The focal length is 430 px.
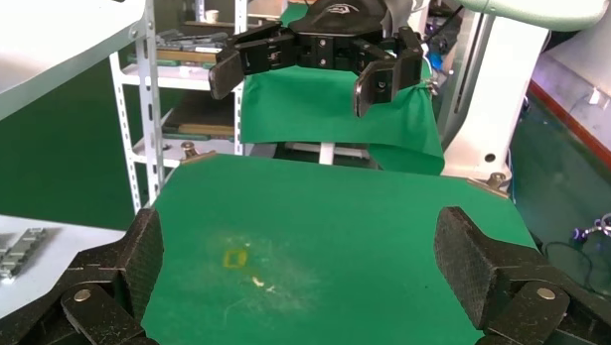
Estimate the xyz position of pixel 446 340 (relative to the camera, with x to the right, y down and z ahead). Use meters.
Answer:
(0.160, 0.193, 0.499)

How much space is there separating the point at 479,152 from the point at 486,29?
0.494 metres

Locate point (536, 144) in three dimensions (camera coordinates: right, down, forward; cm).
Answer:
(144.0, -17.4, 284.4)

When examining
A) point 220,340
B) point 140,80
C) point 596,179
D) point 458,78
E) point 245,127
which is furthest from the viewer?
point 596,179

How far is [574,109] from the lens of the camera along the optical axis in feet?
9.900

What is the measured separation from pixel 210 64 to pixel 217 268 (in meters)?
1.092

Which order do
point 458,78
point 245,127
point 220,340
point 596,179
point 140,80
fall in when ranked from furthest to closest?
point 596,179 > point 458,78 > point 245,127 > point 140,80 > point 220,340

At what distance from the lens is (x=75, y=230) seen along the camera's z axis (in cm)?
71.5

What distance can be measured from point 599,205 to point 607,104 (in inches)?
30.74

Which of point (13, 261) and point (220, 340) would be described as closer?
point (220, 340)

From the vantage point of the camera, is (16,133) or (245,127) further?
(16,133)

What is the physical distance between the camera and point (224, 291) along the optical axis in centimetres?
51.7

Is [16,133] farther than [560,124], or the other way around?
[560,124]

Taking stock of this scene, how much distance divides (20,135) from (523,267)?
2654 mm

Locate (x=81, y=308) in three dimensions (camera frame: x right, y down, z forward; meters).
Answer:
(-0.053, 0.032, 0.097)

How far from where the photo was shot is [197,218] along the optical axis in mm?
624

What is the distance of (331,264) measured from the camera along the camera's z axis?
57.9 centimetres

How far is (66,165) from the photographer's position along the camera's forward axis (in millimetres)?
2037

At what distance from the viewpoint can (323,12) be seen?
36.8cm

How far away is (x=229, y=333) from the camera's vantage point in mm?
468

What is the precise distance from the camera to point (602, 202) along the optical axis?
2.340 meters

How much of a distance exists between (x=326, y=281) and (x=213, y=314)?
0.151 m

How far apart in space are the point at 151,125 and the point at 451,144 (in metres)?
1.464
